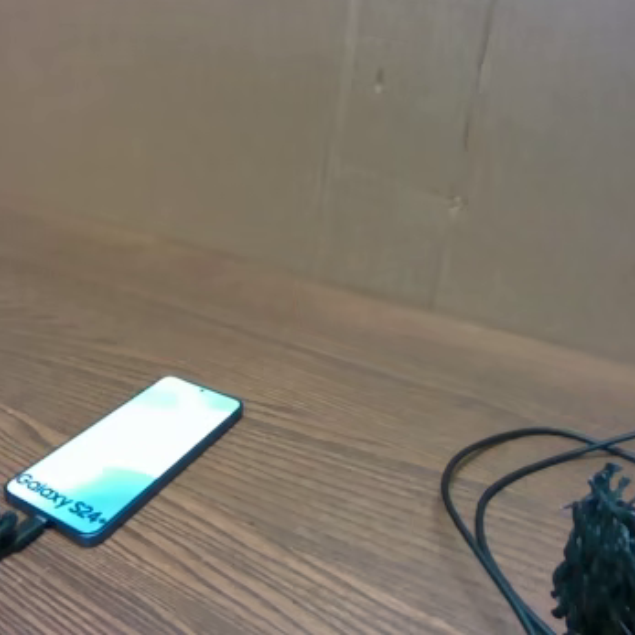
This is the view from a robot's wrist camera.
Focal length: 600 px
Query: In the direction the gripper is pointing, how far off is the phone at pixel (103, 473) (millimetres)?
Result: 217 mm
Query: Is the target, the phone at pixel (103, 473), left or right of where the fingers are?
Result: left
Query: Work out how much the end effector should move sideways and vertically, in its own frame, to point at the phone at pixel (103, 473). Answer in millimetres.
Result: left by 115 mm and down by 177 mm
